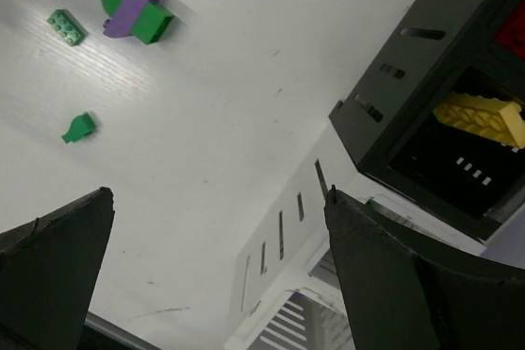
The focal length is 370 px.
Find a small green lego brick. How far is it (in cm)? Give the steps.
Pixel: (60, 21)
Endpoints: (53, 13), (80, 41)
Size in pixels = √((80 - 53)² + (41 - 13)²) = 39 px
Real size ≈ 3.4 cm
Depth = focal length × real size / size in pixels = 370 × 3.4 / 39 = 32.3 cm
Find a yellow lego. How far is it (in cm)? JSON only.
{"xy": [494, 120], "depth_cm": 24.2}
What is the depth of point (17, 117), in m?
0.396
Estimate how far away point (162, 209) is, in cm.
41.7
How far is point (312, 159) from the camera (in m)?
0.353
